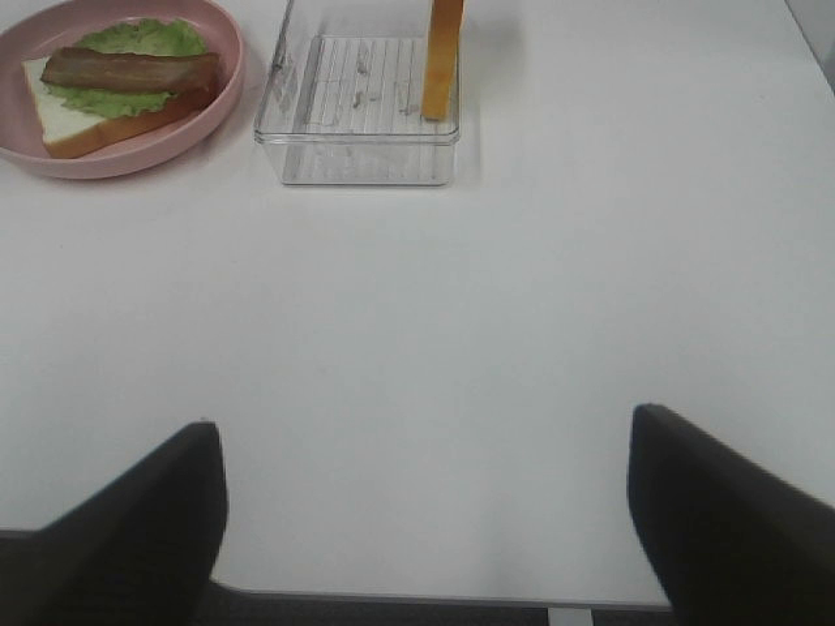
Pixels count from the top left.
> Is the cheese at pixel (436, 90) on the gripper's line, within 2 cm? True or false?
false
